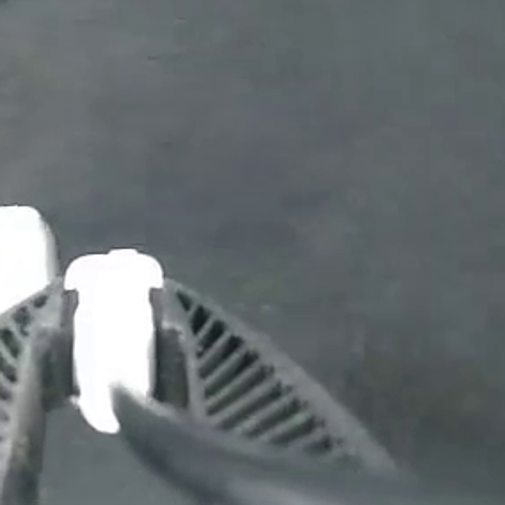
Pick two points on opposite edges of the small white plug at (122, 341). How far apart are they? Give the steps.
Physical span ≈ 1.2 cm
Edges: (73, 341), (155, 341)
Apparent span = 155 − 73 = 82 px
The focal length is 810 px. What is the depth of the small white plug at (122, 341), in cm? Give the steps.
Distance from the camera = focal length × physical span ÷ apparent span = 810 × 1.2 ÷ 82 = 11.9 cm
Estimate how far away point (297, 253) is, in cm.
21.4
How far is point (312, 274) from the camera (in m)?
0.211
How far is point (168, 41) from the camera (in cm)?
24.2
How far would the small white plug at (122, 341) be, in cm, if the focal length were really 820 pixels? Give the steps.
Distance from the camera = focal length × physical span ÷ apparent span = 820 × 1.2 ÷ 82 = 12.0 cm
